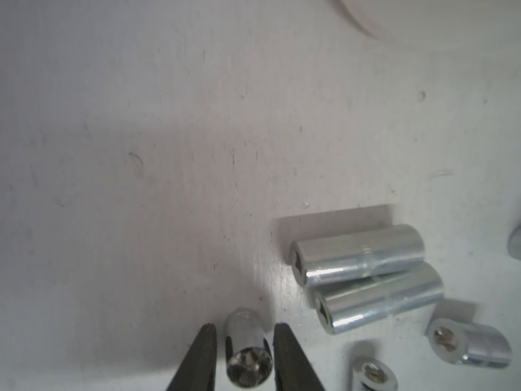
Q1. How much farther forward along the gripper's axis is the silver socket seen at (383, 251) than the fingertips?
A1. 0.7 centimeters

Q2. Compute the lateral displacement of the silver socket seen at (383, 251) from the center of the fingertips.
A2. right 5.8 centimeters

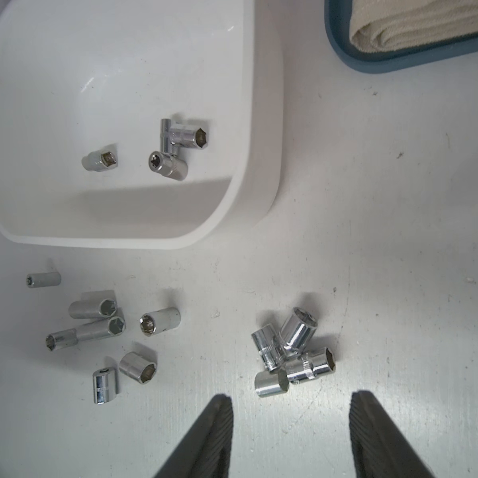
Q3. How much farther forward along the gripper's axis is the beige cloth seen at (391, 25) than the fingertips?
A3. 11.2 centimeters

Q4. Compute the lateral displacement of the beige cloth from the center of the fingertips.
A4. right 5.9 centimeters

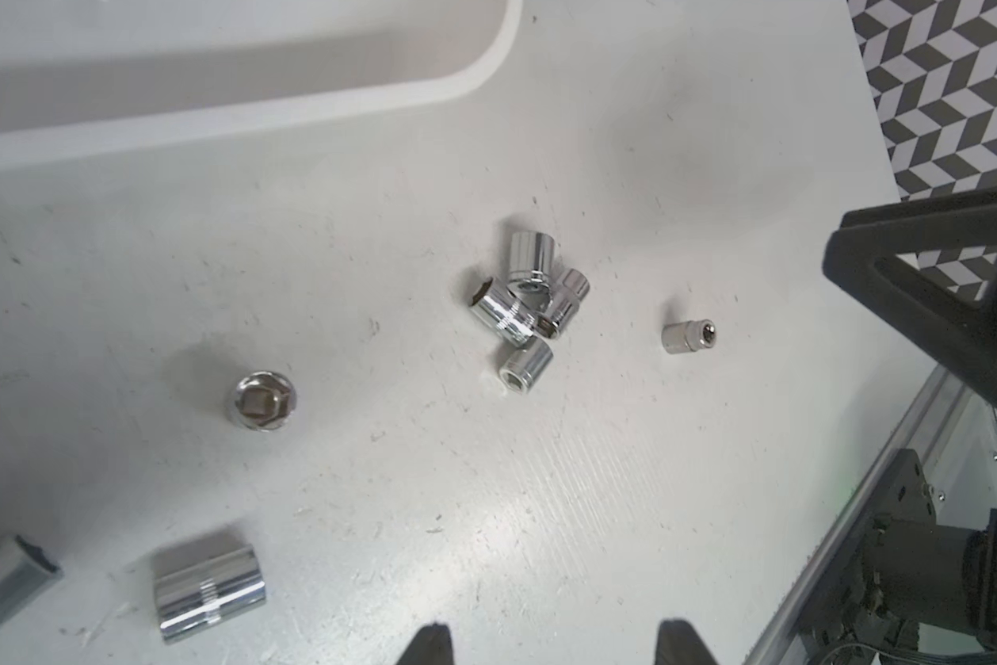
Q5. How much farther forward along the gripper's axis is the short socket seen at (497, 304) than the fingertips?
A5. 13.7 centimeters

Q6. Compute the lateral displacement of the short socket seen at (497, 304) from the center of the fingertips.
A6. left 0.7 centimeters

